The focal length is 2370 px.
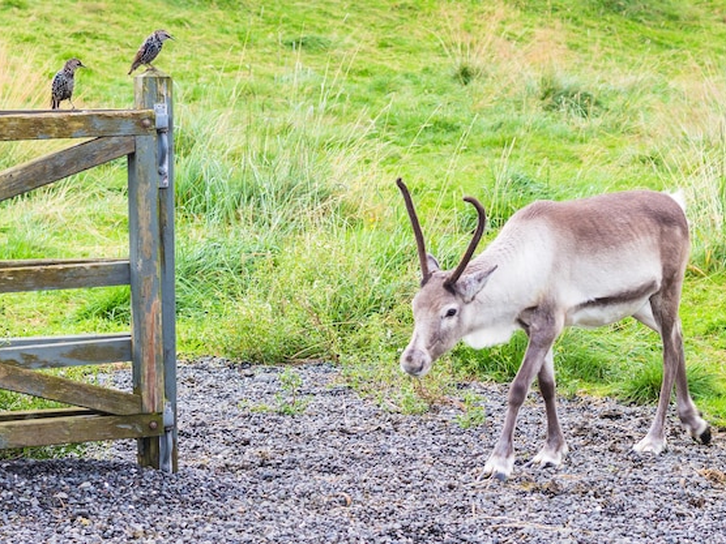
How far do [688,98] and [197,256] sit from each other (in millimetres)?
11354

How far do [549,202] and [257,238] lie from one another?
663cm

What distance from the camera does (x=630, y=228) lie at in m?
12.1

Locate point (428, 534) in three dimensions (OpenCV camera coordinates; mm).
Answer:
(270, 1074, 9713)

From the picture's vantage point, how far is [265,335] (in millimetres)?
15457

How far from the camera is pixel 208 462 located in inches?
462

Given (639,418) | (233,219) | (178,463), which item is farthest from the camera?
(233,219)

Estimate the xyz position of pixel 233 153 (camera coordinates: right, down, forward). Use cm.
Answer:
(-122, -111, 2223)

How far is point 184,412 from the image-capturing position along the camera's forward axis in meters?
13.5

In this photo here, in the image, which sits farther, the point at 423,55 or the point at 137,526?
the point at 423,55

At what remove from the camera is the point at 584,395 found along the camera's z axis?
1451 centimetres

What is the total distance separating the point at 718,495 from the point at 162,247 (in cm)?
283

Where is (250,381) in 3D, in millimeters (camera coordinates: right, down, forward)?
(-701, 681, 14715)

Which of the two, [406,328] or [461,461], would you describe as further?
[406,328]

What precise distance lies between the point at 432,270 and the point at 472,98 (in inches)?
779

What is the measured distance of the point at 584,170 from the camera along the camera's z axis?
2509 cm

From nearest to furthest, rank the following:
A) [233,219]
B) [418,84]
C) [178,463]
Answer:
[178,463] < [233,219] < [418,84]

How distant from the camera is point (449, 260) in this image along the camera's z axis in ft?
56.9

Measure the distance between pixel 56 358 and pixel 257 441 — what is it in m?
2.51

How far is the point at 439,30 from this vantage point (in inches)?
1542

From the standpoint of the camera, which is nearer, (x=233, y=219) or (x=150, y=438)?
(x=150, y=438)

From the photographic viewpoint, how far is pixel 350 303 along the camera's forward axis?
16.0m

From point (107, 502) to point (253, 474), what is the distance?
5.50 feet
